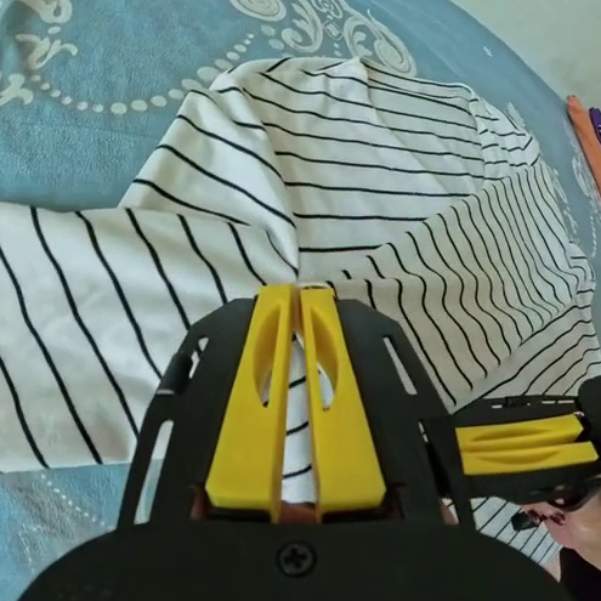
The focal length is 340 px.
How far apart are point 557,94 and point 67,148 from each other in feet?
5.850

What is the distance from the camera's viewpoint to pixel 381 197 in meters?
0.408

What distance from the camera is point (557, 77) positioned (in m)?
1.022

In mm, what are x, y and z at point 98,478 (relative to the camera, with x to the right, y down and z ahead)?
(-156, 138, 217)

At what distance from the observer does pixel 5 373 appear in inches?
7.82

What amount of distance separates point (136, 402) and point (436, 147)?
21.32 inches

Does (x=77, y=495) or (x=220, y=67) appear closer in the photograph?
(x=77, y=495)

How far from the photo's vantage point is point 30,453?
178 millimetres

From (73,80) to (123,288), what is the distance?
247 mm

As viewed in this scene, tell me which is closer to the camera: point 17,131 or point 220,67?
point 17,131

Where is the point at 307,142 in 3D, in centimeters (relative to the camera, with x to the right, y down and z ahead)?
(0.9, -18.6, 37.9)

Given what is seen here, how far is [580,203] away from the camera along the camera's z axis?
85.0cm

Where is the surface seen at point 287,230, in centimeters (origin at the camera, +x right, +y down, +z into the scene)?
(-1.2, -6.6, 31.5)

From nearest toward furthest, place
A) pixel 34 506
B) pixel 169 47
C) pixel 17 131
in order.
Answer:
pixel 34 506 → pixel 17 131 → pixel 169 47

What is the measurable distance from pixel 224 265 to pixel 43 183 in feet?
0.604

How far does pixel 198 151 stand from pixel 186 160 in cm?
1.8

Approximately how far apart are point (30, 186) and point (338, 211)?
0.309m

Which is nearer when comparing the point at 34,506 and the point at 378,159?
the point at 34,506

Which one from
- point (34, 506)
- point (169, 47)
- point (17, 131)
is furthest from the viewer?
point (169, 47)

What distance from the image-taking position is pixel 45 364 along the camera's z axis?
215 millimetres

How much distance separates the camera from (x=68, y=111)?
0.862 ft

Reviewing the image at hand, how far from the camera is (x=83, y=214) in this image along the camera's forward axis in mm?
238

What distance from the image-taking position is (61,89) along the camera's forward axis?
0.858 feet
